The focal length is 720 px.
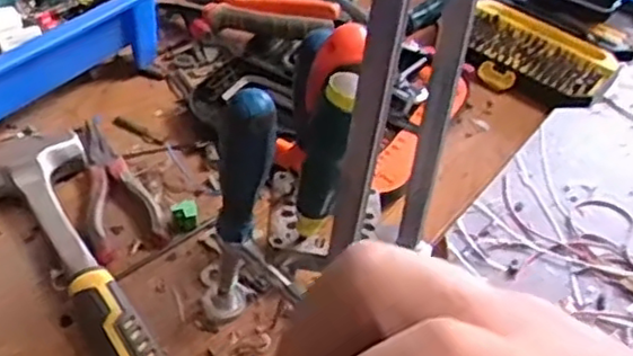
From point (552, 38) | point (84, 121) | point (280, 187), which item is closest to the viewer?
point (280, 187)

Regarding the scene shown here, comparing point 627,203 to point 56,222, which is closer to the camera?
point 56,222

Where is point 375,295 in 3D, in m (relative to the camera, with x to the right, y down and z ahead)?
(0.012, 0.023, 0.144)

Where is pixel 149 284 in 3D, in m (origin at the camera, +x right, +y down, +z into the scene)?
(-0.120, 0.077, 0.528)

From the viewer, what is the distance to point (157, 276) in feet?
1.742

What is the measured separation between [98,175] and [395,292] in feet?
1.567

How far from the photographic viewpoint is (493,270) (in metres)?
1.396

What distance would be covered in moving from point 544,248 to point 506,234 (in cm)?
7.8

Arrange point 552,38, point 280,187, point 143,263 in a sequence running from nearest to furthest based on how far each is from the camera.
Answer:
point 280,187 → point 143,263 → point 552,38

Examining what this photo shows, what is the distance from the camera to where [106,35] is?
0.629 m

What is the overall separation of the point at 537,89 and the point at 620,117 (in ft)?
3.551

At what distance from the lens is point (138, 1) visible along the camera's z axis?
627 mm

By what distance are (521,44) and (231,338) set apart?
42.6 cm

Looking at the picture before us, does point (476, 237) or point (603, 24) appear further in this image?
point (476, 237)

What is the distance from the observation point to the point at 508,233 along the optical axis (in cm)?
145.1

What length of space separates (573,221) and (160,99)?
3.464ft

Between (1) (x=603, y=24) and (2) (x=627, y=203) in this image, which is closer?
(1) (x=603, y=24)

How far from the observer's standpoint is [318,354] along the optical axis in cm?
15.0

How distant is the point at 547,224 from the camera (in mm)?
1472

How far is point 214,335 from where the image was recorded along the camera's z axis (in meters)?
0.503

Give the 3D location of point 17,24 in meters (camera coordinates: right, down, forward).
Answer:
(-0.239, -0.123, 0.584)

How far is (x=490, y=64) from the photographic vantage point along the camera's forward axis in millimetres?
710

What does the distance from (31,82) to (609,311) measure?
110.7 centimetres
